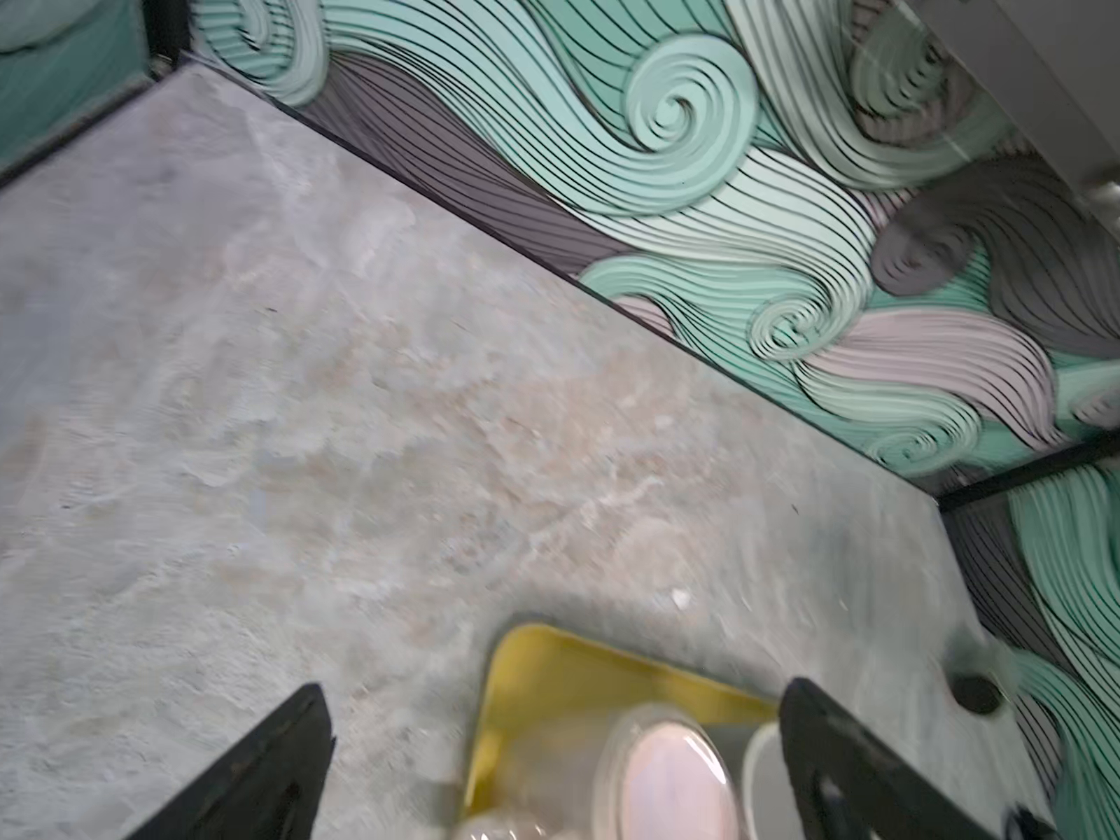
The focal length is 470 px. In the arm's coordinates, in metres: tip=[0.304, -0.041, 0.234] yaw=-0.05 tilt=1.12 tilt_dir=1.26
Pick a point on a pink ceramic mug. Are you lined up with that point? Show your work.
Pink ceramic mug: at (672, 778)
Where the gripper would land, going straight down: (353, 752)
Offset right in the picture ≈ 0.127 m
Offset up in the picture ≈ -0.013 m
Picture right, in the arm's axes = (cos(yaw), sin(yaw)) = (cos(-0.05), sin(-0.05)) = (0.999, -0.050)
Picture up, in the arm's axes = (-sin(yaw), cos(yaw)) = (0.050, 0.999)
Move = offset right × picture right + offset up × picture up = 0.127 × (0.999, -0.050) + (-0.013) × (0.050, 0.999) = (0.126, -0.019) m
Target = tip + move = (0.304, -0.041) + (0.126, -0.019) = (0.430, -0.060) m
Length of the move = √(0.126² + (-0.019)²) = 0.127 m
Lined up (within 0.02 m)? 0.127 ≥ 0.02, so no
